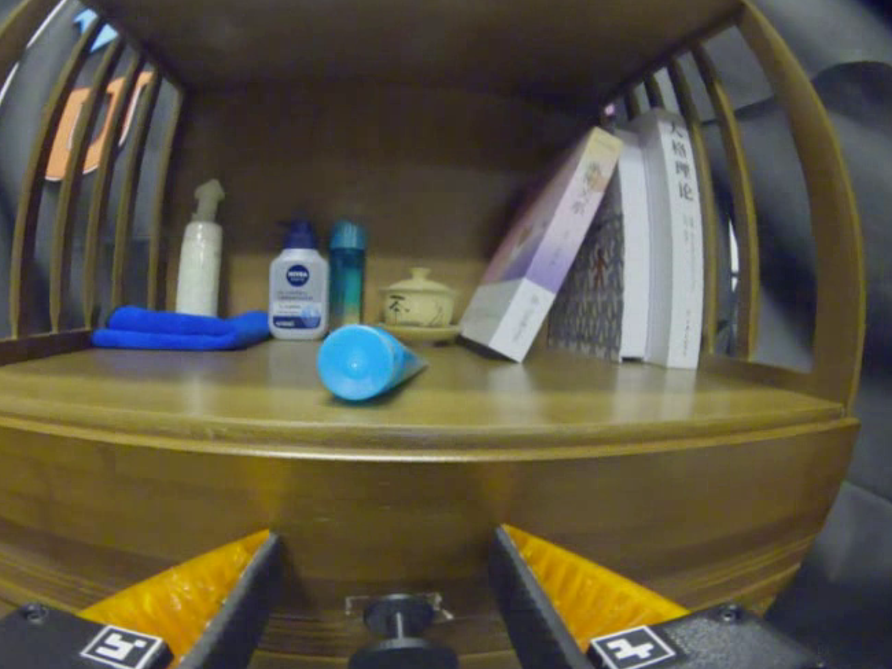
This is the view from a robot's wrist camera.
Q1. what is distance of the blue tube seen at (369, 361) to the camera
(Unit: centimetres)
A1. 16.9 cm

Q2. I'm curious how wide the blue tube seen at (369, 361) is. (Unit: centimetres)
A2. 3.4 cm

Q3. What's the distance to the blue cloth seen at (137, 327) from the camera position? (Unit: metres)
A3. 0.329 m

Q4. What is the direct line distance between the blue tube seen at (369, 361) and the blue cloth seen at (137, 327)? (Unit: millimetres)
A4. 263 mm

